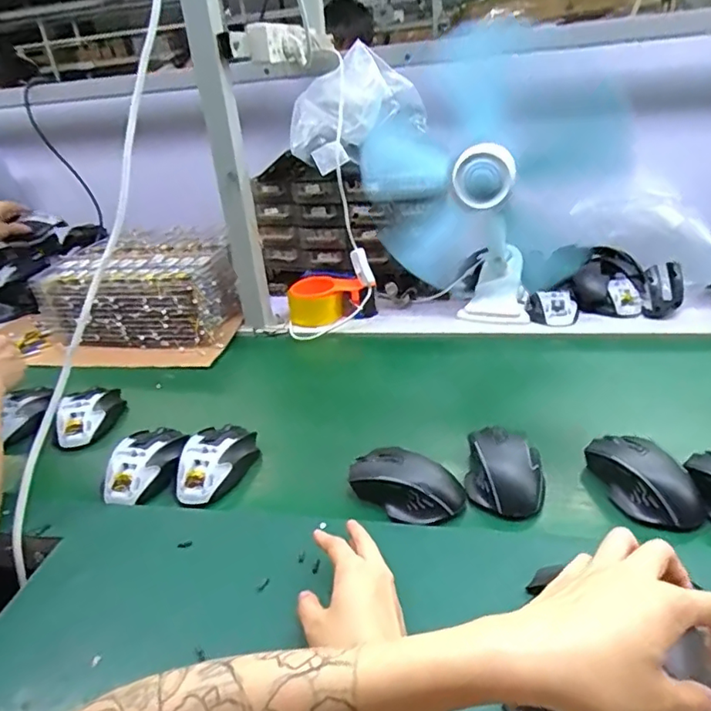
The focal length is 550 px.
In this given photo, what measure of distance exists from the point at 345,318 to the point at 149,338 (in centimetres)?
32.6

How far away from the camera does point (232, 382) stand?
80.0 cm

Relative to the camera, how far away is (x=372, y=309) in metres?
0.93

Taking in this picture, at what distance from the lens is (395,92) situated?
845mm

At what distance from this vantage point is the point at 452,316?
0.89 metres

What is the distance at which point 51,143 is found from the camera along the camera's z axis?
1.30 meters

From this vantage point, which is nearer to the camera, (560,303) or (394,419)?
(394,419)

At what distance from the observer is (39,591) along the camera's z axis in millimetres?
499

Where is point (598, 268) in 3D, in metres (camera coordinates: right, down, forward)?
(0.380, -0.136, 0.870)

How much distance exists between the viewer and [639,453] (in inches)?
20.74

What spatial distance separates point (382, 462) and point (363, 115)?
1.727 feet

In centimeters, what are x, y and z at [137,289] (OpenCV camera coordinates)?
(-33.9, -10.3, 86.3)

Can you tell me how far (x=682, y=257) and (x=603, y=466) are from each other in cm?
49.2

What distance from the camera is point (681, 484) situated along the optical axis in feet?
1.64

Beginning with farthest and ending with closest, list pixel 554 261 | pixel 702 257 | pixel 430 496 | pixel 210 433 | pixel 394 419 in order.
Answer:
pixel 554 261 > pixel 702 257 > pixel 394 419 > pixel 210 433 > pixel 430 496

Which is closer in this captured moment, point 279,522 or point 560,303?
point 279,522

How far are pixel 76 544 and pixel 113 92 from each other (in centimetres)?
90.2

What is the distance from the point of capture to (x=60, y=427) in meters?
0.70

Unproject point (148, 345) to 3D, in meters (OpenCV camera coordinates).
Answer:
(-0.345, -0.017, 0.923)

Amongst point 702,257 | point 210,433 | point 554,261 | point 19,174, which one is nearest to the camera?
point 210,433

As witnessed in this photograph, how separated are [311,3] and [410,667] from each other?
1.15 metres

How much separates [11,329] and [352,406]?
72.4 cm

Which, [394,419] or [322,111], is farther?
[322,111]
